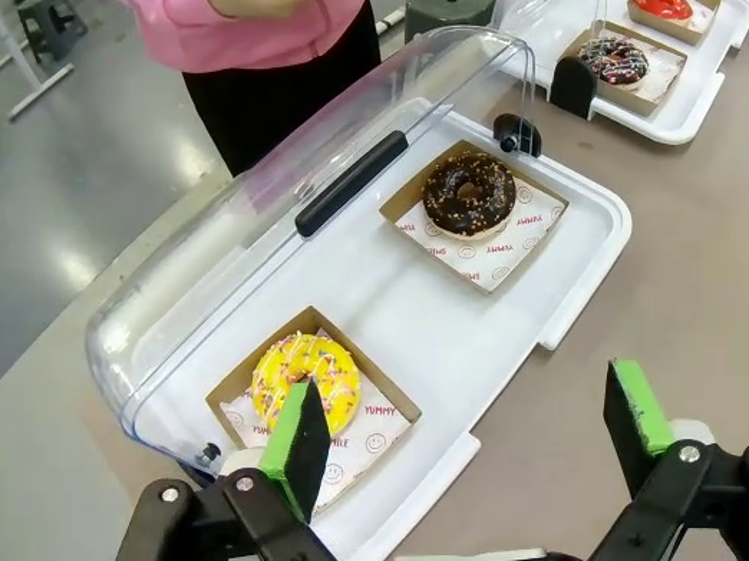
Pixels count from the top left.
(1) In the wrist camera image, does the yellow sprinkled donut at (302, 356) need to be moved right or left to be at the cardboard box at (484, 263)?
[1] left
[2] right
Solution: [2] right
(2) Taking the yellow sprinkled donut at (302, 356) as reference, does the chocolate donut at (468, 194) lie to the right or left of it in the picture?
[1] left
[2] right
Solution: [2] right
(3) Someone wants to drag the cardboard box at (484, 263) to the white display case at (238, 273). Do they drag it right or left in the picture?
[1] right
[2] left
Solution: [2] left
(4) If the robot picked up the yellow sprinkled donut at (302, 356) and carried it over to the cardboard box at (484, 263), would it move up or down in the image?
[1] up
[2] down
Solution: [1] up
